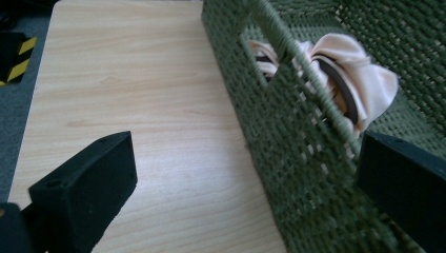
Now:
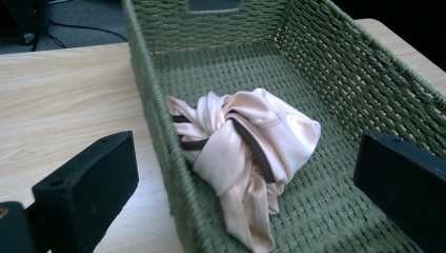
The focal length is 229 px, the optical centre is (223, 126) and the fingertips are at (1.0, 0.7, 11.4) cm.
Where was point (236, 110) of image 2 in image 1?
[322, 52]
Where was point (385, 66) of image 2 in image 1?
out of view
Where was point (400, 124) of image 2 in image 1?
out of view
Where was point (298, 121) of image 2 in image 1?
[379, 71]
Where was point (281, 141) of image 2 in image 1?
[367, 83]
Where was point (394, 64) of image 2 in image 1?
out of view
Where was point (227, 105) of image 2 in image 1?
[314, 48]
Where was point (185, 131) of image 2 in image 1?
[268, 69]
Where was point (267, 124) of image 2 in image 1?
[358, 63]
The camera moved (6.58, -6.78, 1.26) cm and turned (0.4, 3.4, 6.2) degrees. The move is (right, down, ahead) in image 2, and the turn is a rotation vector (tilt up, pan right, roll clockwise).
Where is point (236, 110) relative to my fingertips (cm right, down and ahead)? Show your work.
Match in image 1: (322, 52)
Lens distortion: small
With the camera's turn undone = (322, 52) rotated by (-0.4, -3.4, -6.2) degrees = (298, 46)
Parallax in y = 46 - 110 = -64 px
Pixels from centre = 46 - 126 = -80 px
Depth = (focal length * move down - pixels from centre * move ahead) / parallax = (229 * (-6.78) - (-80) * 1.26) / (-64) = (-1552.62 - (-100.8)) / (-64) = -1451.82 / (-64) = 22.7 cm
Right of the camera = (x - centre x) * depth / focal length = (236 - 223) * 22.7 / 229 = 1.3 cm
Down from the camera = (y - centre y) * depth / focal length = (110 - 126) * 22.7 / 229 = -1.6 cm
From the fingertips = (right, down, depth) - fingertips = (1.3, -1.6, 22.7) - (1.0, 0.7, 11.4) = (0.3, -2.3, 11.3) cm
Between the fingers? no
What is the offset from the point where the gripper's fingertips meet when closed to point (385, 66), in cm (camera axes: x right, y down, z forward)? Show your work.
Match in image 1: out of view, so can't triangulate
Depth by eye ≈ 25.2 cm
Right of the camera ≈ 18.0 cm
Down from the camera ≈ -6.6 cm
From the fingertips = (right, down, depth) - fingertips = (18.0, -6.6, 25.2) - (1.0, 0.7, 11.4) = (17.0, -7.3, 13.8) cm
Between the fingers? no
